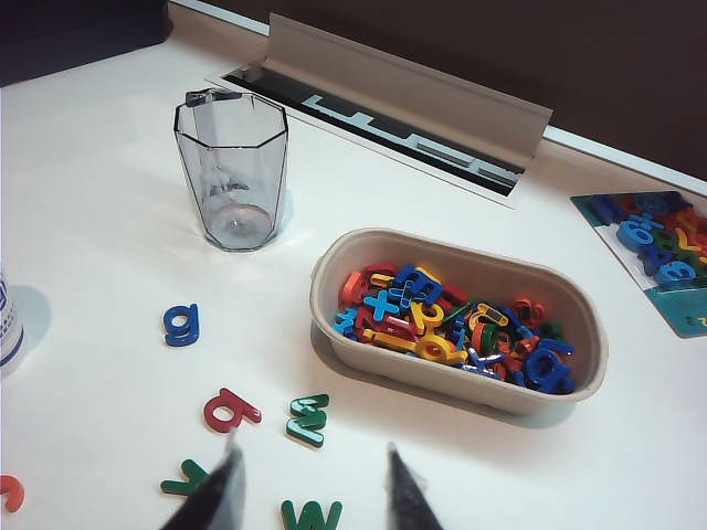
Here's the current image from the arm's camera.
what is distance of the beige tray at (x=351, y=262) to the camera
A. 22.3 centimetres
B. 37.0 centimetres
B.
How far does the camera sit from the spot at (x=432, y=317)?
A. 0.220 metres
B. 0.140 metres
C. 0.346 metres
C.
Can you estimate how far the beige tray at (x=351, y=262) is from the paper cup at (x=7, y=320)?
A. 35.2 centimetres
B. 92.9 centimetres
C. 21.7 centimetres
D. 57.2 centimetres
C.
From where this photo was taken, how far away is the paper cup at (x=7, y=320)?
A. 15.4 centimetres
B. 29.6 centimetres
B.
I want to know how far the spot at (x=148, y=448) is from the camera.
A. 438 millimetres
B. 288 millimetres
B.
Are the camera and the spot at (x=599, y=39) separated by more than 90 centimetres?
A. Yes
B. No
B.
